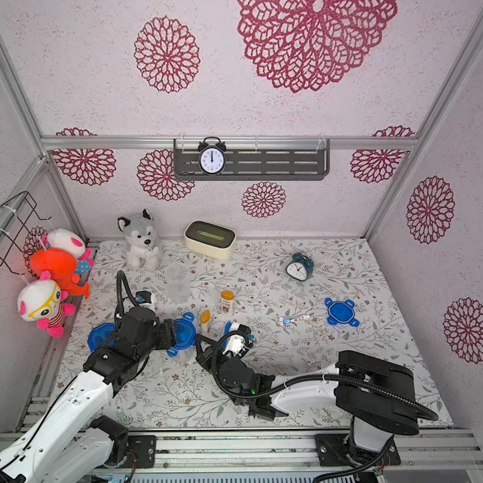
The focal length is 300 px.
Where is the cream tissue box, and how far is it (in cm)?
(216, 241), 115.1 cm
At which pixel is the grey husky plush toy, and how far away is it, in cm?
(145, 250), 104.9 cm
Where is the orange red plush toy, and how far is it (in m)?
(55, 264), 0.911 m
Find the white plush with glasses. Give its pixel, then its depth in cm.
(41, 302), 81.7 cm
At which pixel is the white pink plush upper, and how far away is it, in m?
(59, 238), 0.963 m
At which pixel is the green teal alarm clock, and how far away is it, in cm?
(300, 268), 107.7 cm
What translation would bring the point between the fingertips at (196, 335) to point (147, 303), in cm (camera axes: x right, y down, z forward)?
-11.1, -9.6, -8.8
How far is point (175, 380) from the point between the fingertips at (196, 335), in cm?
17.6
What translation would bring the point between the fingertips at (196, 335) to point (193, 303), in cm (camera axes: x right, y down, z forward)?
-2.3, -5.8, 24.1
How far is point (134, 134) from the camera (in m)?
0.939
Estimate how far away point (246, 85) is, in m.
0.835
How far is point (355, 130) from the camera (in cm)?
93.4
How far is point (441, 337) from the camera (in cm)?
89.4
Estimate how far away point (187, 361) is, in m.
0.908
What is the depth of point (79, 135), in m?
0.936
